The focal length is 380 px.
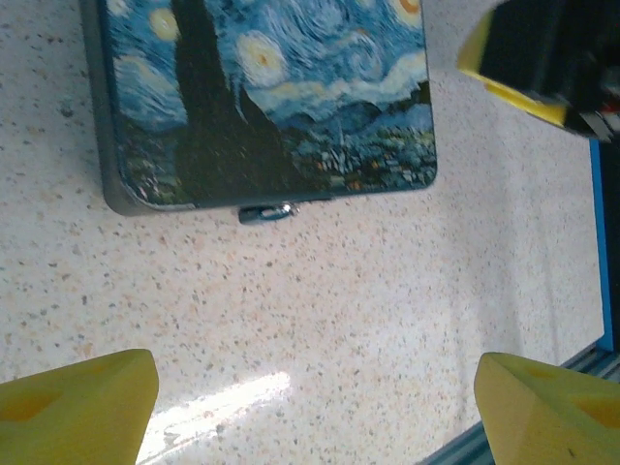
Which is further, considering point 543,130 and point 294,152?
point 543,130

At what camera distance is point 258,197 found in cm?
15.7

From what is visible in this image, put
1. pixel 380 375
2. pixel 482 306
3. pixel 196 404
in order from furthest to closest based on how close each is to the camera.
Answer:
pixel 482 306 > pixel 380 375 > pixel 196 404

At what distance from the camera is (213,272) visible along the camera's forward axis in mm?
222

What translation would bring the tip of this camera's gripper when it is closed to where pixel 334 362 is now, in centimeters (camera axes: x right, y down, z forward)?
(1.7, 6.0, 17.8)

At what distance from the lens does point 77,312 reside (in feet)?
0.599

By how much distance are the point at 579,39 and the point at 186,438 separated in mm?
293

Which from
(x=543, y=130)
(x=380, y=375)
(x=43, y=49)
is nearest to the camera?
(x=43, y=49)

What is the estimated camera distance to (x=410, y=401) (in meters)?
0.314

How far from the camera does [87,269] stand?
186 mm

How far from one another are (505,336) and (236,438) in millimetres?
306

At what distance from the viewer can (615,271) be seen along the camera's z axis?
586 millimetres

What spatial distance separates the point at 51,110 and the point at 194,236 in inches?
3.61

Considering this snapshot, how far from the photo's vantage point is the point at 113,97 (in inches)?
5.05

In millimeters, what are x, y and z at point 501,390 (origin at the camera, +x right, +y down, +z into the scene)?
(42, 35, 81)

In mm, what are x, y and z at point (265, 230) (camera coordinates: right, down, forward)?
(-28, -1, 242)

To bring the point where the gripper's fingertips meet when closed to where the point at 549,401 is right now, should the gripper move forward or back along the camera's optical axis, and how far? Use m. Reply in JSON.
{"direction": "back", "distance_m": 0.027}

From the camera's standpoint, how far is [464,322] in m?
0.359

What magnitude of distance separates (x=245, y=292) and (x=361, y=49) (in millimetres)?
152

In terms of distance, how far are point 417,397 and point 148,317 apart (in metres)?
0.233

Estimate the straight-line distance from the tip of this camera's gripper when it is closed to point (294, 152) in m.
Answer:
0.103

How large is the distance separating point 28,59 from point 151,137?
0.319ft

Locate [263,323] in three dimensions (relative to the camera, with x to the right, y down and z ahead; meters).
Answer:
(-0.030, 0.058, 0.239)

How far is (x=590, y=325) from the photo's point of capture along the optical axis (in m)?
0.526

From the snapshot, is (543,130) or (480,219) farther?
(543,130)

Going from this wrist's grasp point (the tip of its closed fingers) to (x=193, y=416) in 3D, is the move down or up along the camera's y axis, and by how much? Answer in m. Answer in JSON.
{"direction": "down", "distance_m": 0.070}

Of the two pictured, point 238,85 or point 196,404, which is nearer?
point 238,85
